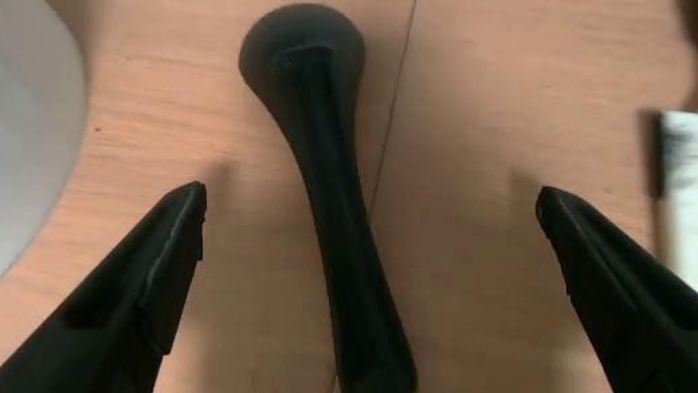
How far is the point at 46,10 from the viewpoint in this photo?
0.538 feet

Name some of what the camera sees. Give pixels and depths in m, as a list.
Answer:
- black spoon-like utensil (333, 209): 0.136 m

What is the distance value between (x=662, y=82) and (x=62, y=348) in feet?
0.689

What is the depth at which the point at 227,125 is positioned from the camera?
0.541 ft

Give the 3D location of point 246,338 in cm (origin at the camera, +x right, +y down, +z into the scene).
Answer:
(-3.3, 4.5, 13.7)

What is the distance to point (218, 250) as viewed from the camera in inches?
5.86

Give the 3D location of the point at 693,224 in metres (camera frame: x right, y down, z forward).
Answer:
(0.111, 0.009, 0.142)

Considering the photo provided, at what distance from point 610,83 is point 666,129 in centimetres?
2.9

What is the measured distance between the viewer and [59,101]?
6.08 inches

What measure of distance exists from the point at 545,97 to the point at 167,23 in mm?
155

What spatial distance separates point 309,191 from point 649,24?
16.0cm

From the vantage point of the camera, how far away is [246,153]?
0.529ft

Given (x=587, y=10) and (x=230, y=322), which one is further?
(x=587, y=10)

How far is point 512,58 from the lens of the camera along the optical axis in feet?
0.587

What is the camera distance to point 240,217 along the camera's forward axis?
154mm

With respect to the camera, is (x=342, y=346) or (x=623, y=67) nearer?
(x=342, y=346)

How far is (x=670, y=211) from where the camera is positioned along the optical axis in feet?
0.482
